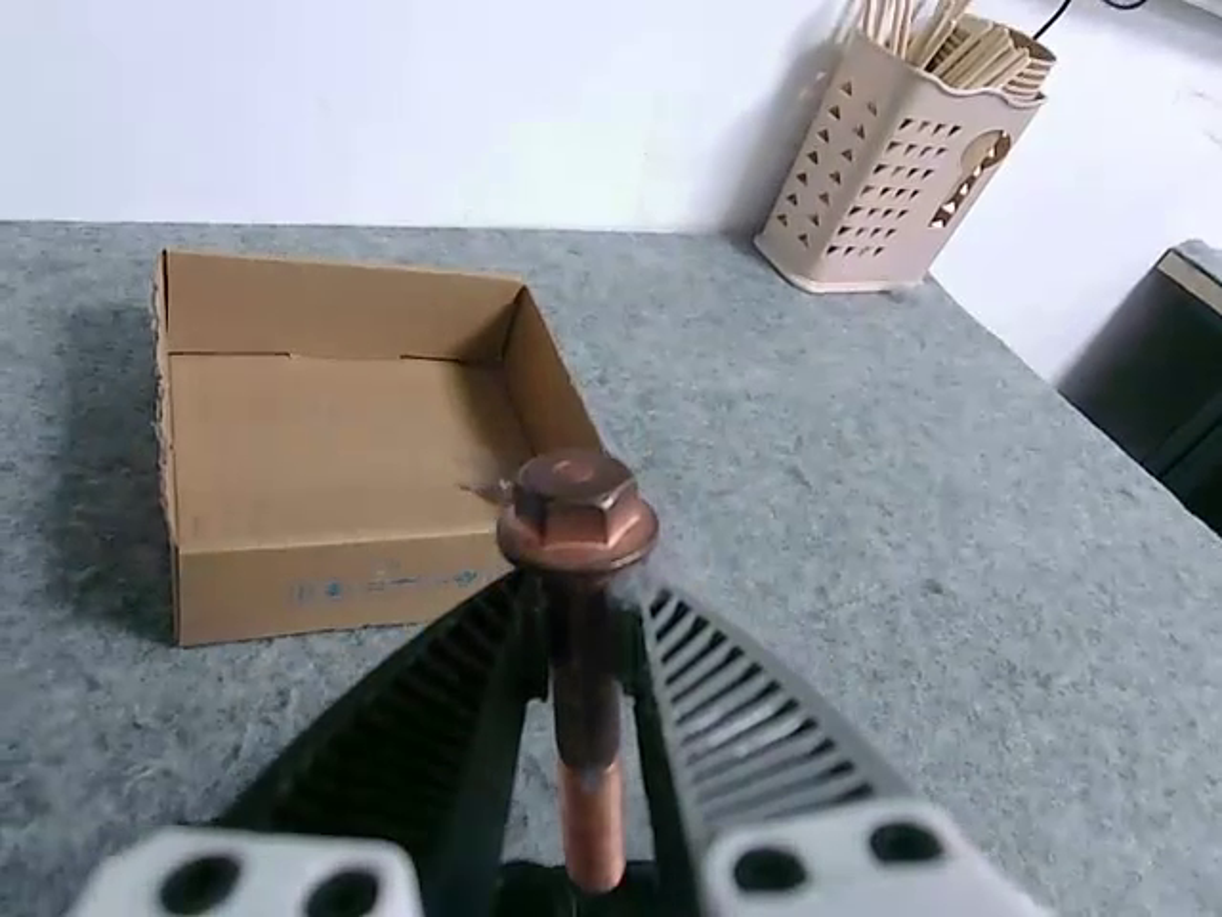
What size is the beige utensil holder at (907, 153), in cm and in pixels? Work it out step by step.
Physical size ~ 15.2 cm
Opposite edges: (841, 290), (940, 83)
Size in the image = sqrt((940 - 841)**2 + (290 - 83)**2) = 229 px
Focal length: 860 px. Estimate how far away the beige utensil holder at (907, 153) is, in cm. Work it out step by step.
Distance = focal length * physical size / size in the image = 860 * 15.2 / 229 = 57.1 cm
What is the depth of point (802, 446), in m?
0.500
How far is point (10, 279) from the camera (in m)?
0.371
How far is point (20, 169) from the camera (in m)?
0.379
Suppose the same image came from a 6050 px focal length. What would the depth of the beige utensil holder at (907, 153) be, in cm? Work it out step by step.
Distance = focal length * physical size / size in the image = 6050 * 15.2 / 229 = 401.6 cm
